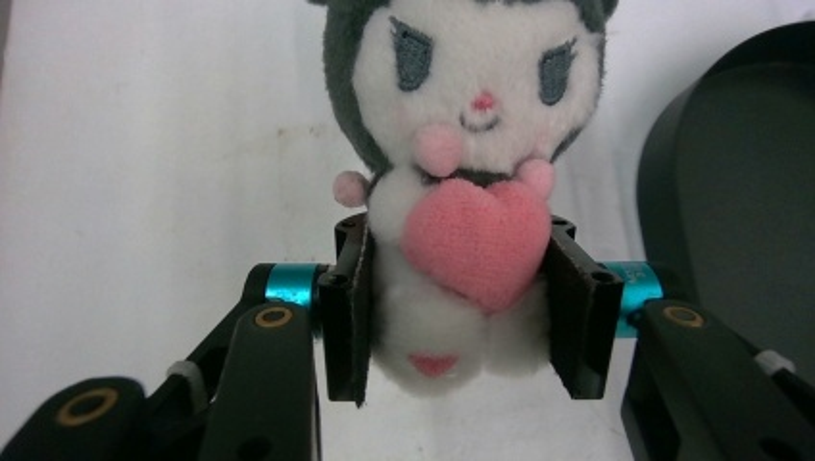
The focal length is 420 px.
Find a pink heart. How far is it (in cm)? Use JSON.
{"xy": [477, 229], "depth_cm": 7.7}
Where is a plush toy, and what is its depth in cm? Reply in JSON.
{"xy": [462, 77], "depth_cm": 7.4}
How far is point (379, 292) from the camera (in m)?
0.09
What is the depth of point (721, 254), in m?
0.19
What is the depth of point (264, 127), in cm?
20.1
